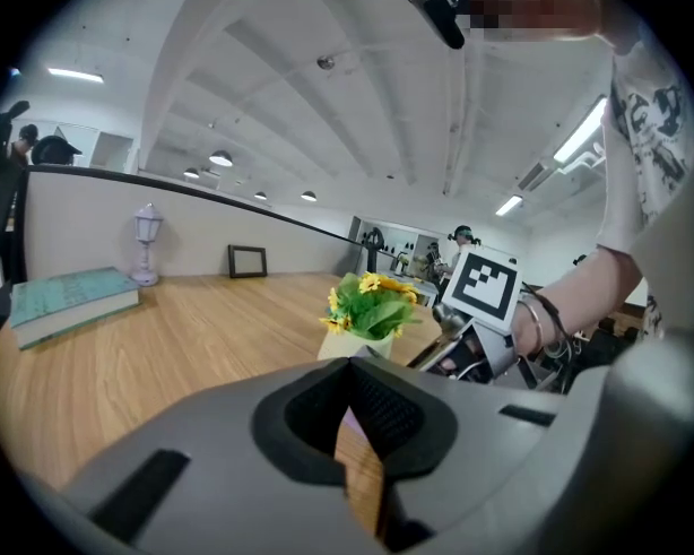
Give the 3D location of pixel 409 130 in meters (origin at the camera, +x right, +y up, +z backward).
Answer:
(1.244, 2.897, -2.614)

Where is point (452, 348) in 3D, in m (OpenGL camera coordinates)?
(0.096, -0.065, -0.134)

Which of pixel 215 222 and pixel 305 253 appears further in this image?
pixel 305 253

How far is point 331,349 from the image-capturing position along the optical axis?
0.228 meters

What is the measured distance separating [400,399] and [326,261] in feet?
3.384

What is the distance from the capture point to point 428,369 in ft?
0.455

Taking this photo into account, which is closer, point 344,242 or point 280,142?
point 344,242

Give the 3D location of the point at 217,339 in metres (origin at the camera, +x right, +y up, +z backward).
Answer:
(-0.205, -0.100, -0.224)

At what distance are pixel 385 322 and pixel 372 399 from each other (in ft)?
0.511

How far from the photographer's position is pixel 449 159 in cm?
290.1

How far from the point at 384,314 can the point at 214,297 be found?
0.386 m

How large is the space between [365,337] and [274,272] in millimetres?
613

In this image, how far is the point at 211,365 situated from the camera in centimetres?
17.4

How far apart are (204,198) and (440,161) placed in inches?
178.20

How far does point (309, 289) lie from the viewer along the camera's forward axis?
62.3cm

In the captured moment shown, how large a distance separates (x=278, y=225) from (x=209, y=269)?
1.051 ft

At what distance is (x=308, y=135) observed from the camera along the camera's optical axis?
3280mm

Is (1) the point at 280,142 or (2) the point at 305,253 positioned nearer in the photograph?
(2) the point at 305,253

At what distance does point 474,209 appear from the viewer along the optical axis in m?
4.016

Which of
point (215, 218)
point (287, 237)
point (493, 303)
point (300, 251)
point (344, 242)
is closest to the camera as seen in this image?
point (493, 303)

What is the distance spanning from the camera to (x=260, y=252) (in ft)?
2.014

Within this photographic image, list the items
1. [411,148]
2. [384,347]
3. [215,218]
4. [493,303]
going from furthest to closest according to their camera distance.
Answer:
[411,148] → [215,218] → [384,347] → [493,303]

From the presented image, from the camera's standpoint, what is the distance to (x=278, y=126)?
9.607 feet
